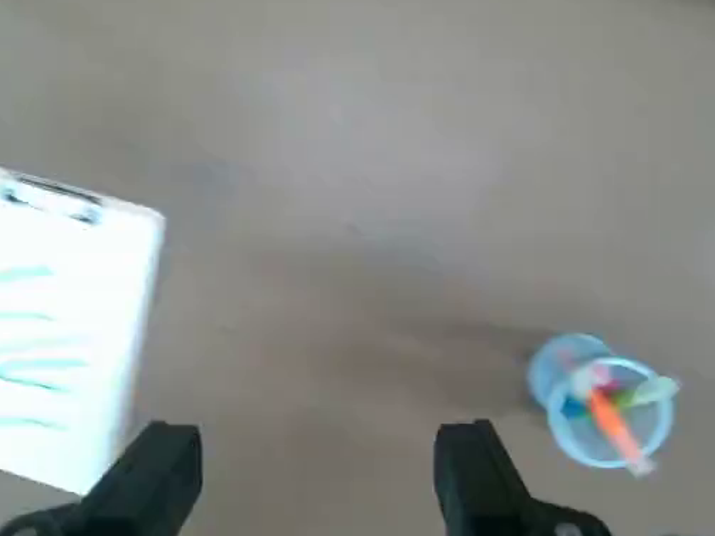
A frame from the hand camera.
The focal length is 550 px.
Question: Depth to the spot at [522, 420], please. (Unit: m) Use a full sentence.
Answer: The spot at [522, 420] is at a depth of 0.53 metres.

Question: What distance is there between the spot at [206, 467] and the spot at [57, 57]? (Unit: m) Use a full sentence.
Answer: Between the spot at [206, 467] and the spot at [57, 57], the distance is 0.43 metres.

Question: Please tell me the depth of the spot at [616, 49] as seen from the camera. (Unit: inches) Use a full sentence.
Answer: Along the camera's viewing axis, the spot at [616, 49] is 19 inches out.

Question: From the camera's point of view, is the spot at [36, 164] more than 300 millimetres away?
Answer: Yes.

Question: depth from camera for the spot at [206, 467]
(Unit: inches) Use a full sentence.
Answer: The camera is separated from the spot at [206, 467] by 22 inches.

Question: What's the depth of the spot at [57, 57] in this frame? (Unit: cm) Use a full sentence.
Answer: The spot at [57, 57] appears at a camera distance of 52 centimetres.

